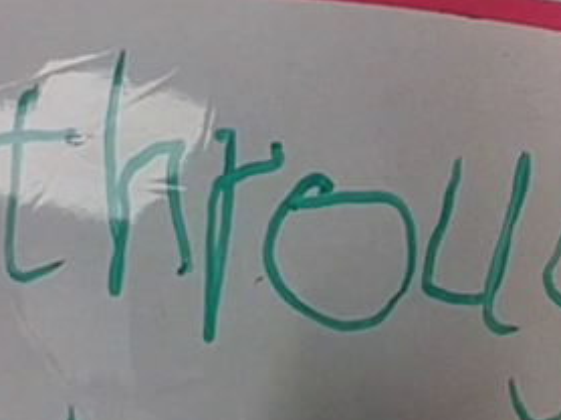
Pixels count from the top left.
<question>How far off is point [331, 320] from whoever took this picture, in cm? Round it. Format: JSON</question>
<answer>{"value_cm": 14}</answer>
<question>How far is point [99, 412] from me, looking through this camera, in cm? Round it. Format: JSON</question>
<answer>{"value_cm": 14}</answer>
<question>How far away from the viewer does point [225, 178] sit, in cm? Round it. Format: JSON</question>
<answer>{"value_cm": 13}</answer>
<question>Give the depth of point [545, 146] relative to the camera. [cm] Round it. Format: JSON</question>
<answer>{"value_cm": 13}</answer>
